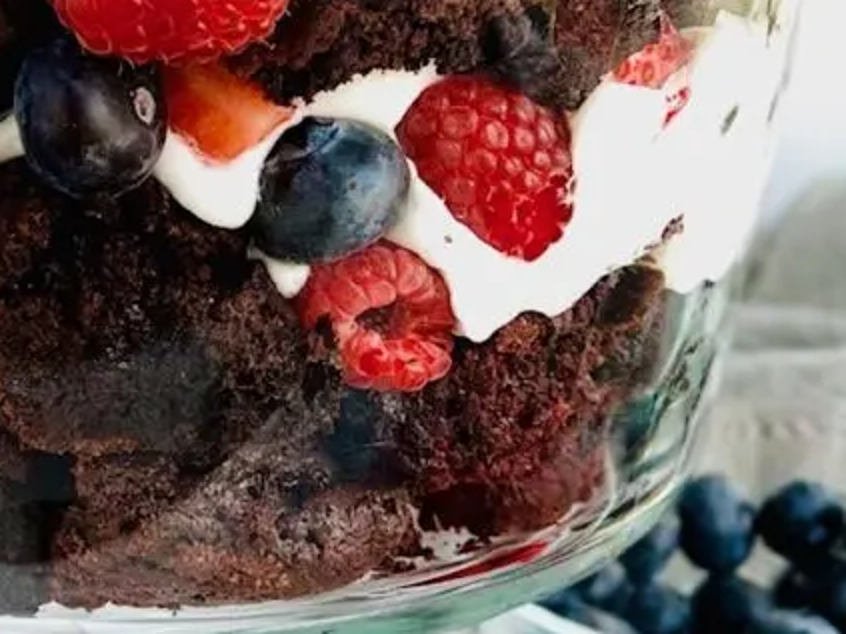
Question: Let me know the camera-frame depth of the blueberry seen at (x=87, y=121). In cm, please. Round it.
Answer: About 40 cm.

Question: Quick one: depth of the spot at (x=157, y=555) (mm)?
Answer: About 434 mm.

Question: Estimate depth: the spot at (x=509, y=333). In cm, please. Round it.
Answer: About 43 cm.

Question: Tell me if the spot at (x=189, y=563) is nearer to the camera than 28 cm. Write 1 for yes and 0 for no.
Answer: 0

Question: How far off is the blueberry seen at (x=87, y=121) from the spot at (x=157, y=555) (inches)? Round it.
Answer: About 2 in.

